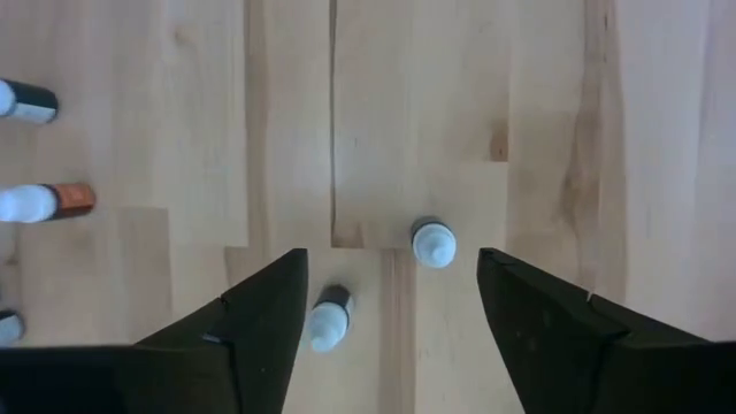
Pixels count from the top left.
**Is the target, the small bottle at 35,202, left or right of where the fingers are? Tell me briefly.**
I'd say left.

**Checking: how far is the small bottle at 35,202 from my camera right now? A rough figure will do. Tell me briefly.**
I'd estimate 0.17 metres.

